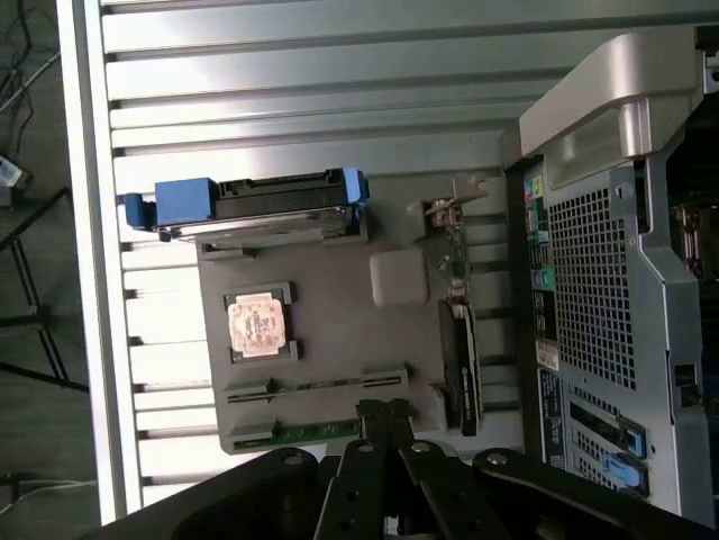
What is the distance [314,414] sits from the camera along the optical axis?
1.177 feet

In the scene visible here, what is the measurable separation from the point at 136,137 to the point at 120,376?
198mm

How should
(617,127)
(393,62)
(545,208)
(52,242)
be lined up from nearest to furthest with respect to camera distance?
(617,127), (545,208), (393,62), (52,242)

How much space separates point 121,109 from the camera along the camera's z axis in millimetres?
365

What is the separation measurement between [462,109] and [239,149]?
18.8 centimetres

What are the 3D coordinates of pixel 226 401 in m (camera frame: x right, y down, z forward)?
(-0.107, 0.102, 0.358)

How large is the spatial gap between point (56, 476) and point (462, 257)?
1382 mm

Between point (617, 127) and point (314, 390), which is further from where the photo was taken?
point (314, 390)

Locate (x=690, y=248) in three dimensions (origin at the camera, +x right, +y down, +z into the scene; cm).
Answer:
(26.5, -2.2, 35.0)

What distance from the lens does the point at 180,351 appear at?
36.6cm

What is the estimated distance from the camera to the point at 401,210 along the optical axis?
0.361 m

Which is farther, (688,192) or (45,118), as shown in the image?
(45,118)

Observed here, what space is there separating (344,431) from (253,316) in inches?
4.61

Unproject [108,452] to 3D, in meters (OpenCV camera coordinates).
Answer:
(-0.208, 0.147, 0.364)

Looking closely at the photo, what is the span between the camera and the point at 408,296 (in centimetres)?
22.5

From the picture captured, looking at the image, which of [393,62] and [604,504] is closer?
[604,504]

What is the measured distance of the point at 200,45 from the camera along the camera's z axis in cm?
36.5

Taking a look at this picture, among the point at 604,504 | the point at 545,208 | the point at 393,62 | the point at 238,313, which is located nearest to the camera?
the point at 604,504

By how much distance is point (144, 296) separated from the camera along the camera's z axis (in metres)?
0.366

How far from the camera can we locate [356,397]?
357mm

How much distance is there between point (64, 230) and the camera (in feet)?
3.824

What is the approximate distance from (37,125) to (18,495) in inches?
39.53

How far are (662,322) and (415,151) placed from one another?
0.740 feet
